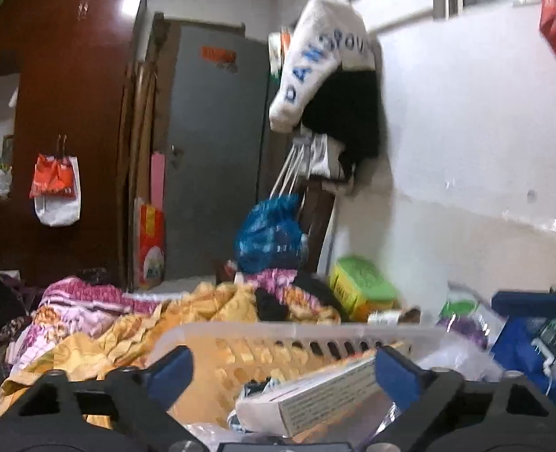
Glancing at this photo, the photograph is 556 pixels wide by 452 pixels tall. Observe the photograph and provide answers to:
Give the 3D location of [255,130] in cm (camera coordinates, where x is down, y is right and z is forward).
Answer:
(-74.9, -17.4, 254.9)

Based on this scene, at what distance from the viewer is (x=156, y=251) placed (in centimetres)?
229.7

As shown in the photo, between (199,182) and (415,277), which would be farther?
(199,182)

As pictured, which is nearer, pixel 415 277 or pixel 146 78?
pixel 415 277

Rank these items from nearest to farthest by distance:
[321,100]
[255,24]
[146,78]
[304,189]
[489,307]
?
[489,307] → [321,100] → [304,189] → [146,78] → [255,24]

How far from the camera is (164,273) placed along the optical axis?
242.2 cm

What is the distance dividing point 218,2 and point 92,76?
1.291 meters

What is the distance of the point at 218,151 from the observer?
246.2 cm

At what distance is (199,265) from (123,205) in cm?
76.6

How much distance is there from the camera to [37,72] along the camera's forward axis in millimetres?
1578

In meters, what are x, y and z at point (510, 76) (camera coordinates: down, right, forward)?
(-0.456, 0.644, 0.718)

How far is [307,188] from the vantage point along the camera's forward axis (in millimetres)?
1726

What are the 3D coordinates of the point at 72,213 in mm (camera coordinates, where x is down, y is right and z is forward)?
(-122, -1267, 1810)

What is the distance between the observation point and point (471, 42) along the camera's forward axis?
82.8 cm

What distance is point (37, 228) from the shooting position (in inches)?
70.15

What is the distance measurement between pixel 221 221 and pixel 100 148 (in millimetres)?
1079

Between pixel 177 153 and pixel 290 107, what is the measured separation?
1.481 m

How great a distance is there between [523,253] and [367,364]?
29.78 inches

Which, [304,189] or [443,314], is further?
[304,189]

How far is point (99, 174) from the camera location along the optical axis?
1.899 metres

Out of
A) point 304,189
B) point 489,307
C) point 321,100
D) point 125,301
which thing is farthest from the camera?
point 304,189

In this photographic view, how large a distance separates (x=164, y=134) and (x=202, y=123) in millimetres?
288

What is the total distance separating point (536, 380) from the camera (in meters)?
0.478
